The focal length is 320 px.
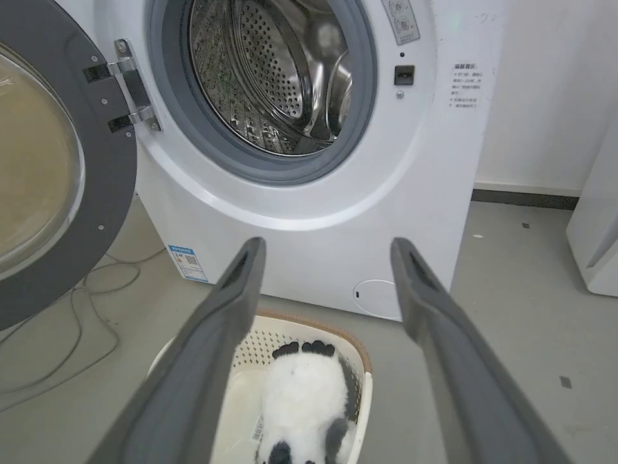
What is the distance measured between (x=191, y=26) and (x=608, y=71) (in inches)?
33.89

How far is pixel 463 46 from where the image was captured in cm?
31.0

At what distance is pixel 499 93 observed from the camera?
749mm

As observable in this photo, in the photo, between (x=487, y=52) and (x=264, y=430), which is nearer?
(x=487, y=52)

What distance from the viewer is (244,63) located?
0.761m

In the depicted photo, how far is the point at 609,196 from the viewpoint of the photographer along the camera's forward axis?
22.59 inches

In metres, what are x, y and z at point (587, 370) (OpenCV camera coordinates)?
(0.495, 0.248, 0.527)

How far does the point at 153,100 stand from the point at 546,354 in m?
0.824

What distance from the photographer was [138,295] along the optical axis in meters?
0.824

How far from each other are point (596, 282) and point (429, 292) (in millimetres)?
774

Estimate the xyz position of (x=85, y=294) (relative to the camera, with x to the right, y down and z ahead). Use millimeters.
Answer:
(-593, 167, 854)

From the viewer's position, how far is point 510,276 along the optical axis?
0.714 meters

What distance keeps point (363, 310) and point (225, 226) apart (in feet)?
1.056

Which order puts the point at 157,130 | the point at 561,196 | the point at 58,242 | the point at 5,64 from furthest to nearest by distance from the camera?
the point at 561,196, the point at 157,130, the point at 58,242, the point at 5,64

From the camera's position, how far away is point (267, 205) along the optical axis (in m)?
0.566

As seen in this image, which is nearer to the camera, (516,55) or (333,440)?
(333,440)

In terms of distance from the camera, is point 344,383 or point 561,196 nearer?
point 344,383

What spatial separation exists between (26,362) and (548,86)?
135.1 centimetres

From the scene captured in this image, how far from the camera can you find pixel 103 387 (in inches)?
24.93

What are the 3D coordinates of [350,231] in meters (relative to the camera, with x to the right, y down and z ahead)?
(0.068, -0.002, 0.515)

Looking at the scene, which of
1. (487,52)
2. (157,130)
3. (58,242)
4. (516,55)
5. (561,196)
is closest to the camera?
(487,52)

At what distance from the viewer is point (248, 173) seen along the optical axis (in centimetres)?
54.0

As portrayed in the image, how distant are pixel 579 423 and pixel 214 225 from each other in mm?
708
